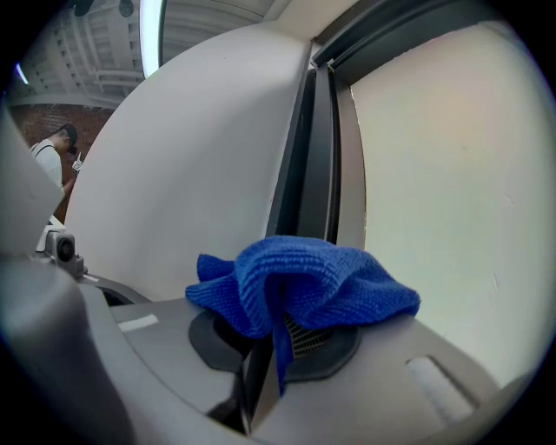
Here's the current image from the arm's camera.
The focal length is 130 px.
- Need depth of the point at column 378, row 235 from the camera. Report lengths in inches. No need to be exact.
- roughly 5 inches
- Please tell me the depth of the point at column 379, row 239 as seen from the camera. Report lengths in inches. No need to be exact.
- roughly 5 inches
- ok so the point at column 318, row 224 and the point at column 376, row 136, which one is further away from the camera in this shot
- the point at column 376, row 136
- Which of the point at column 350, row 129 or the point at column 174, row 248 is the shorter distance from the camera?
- the point at column 174, row 248
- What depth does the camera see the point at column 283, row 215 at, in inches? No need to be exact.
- roughly 6 inches
